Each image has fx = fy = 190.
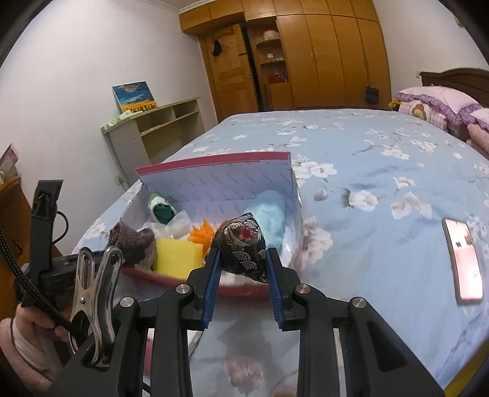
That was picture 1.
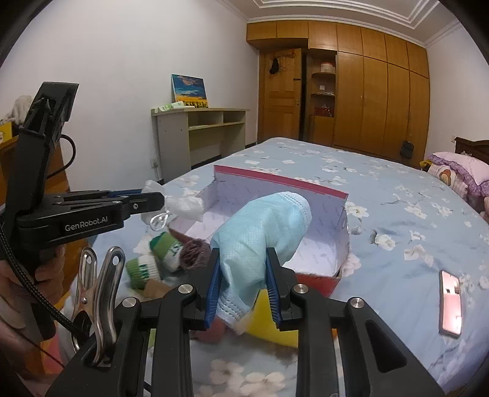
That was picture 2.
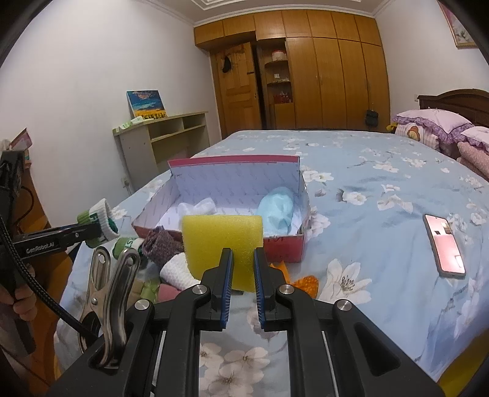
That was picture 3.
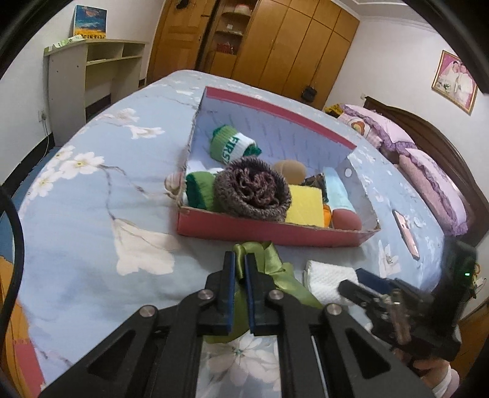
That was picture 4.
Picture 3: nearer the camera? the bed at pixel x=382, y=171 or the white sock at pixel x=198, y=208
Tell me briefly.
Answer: The white sock, by the look of it.
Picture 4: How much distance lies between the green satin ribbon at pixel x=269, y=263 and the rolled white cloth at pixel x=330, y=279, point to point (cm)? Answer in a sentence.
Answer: It comes to 9.5 cm.
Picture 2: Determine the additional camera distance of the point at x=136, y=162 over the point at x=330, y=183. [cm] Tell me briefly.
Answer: 79.9 cm more distance.
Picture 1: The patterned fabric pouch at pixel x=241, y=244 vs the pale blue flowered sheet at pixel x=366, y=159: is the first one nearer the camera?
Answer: Yes
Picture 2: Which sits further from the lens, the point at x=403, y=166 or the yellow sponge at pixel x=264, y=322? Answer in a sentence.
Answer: My answer is the point at x=403, y=166.
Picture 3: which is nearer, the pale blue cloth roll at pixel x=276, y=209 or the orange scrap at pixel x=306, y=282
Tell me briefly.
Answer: the orange scrap
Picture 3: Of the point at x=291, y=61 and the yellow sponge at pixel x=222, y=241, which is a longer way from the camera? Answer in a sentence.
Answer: It's the point at x=291, y=61.
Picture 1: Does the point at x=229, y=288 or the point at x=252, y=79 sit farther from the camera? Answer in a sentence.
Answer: The point at x=252, y=79 lies farther out.
